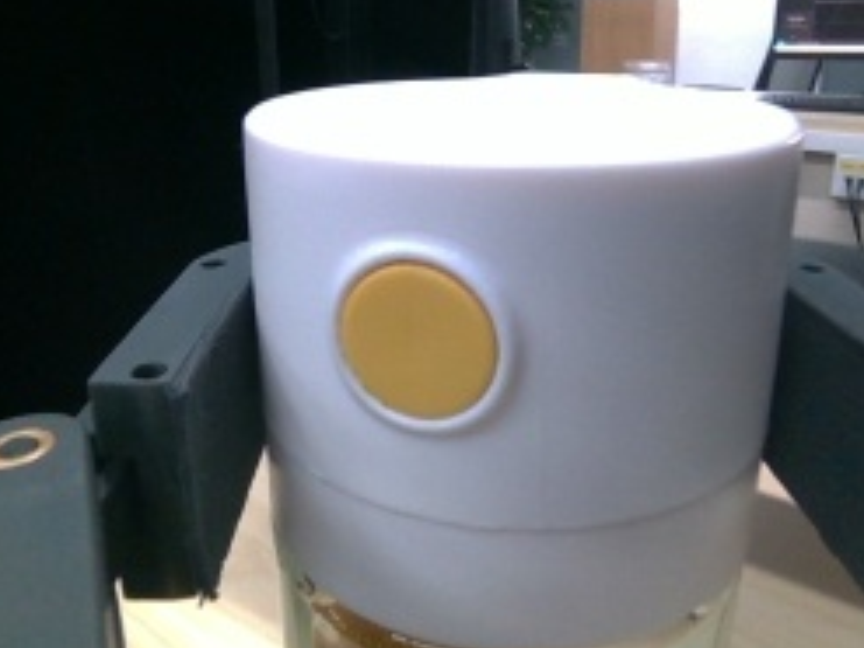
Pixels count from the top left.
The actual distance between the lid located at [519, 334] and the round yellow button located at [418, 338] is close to 1 cm.
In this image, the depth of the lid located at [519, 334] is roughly 7 cm.
